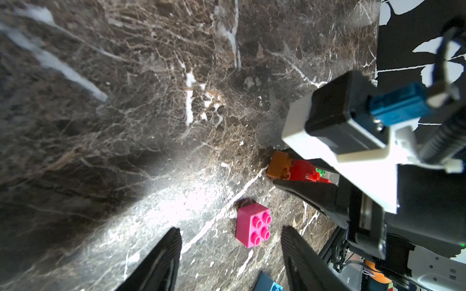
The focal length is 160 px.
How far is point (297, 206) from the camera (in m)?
0.270
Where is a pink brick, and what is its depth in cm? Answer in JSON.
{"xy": [254, 218], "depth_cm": 16.7}
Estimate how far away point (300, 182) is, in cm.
16.6
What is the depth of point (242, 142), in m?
0.172
